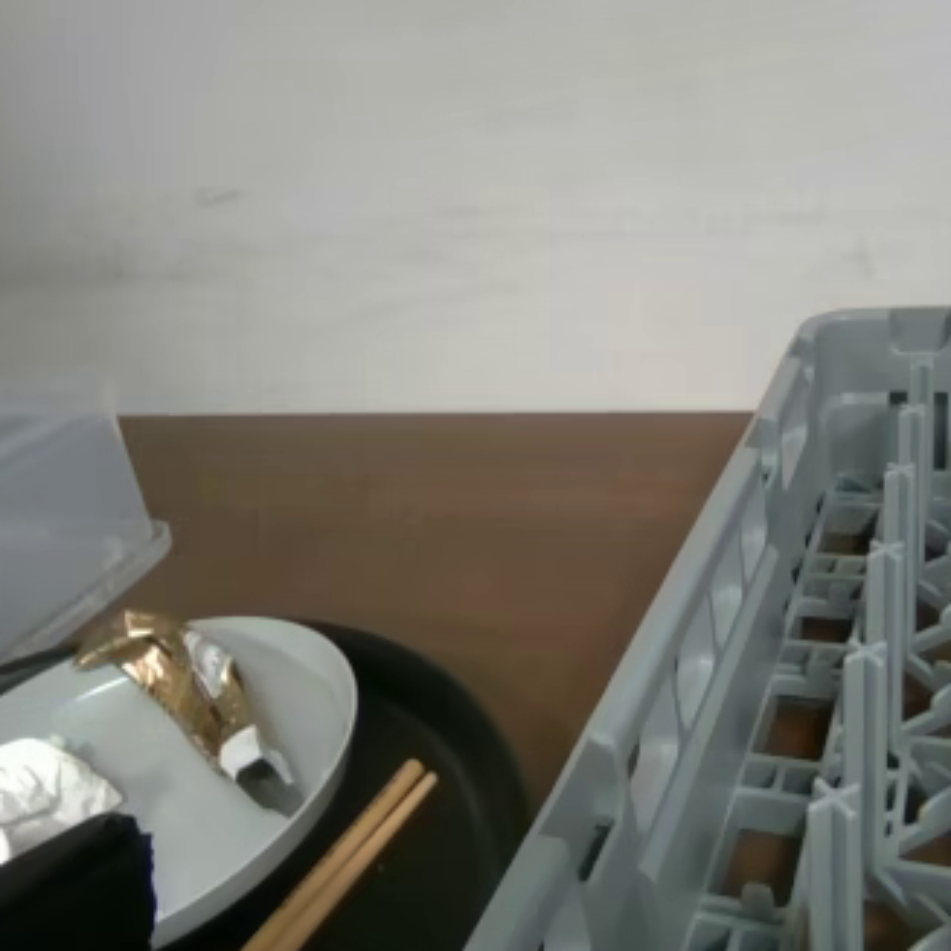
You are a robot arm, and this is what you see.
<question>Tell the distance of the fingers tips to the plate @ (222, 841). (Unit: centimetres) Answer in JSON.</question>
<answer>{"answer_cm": 29.3}</answer>
